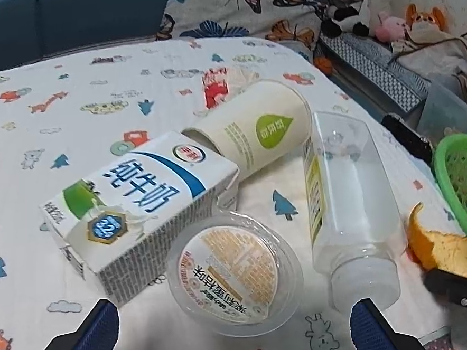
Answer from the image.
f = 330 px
Operator: Is the cream paper cup too wide relative to a 10 cm gripper opening?
Robot: No.
Operator: In the wrist camera's frame, what's the left/right, up/down and forward/back translation from the cream paper cup near (254, 134) to the milk carton near (140, 210)?
Robot: Left by 6.2 cm, down by 5.2 cm, back by 4.8 cm.
